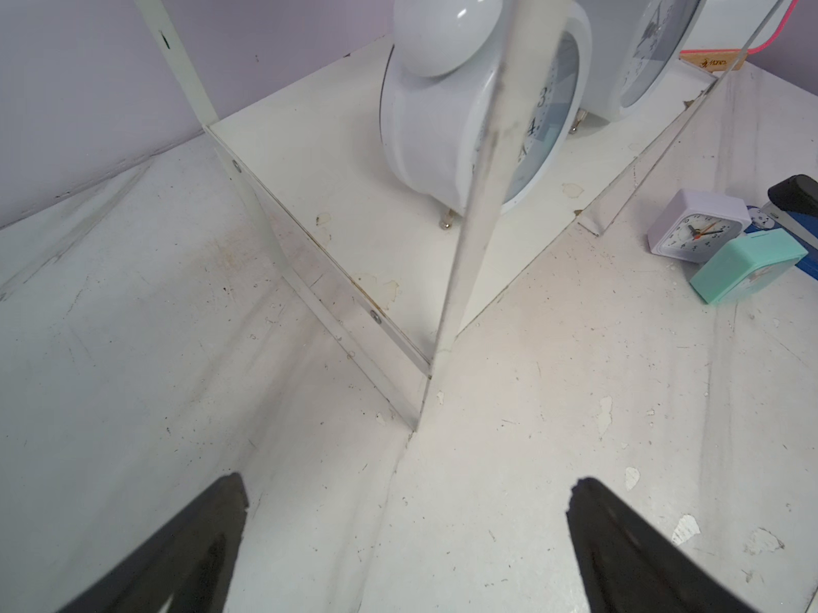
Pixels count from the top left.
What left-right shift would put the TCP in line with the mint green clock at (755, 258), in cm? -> 30.1 to the right
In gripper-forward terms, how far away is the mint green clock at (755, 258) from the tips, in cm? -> 22.2
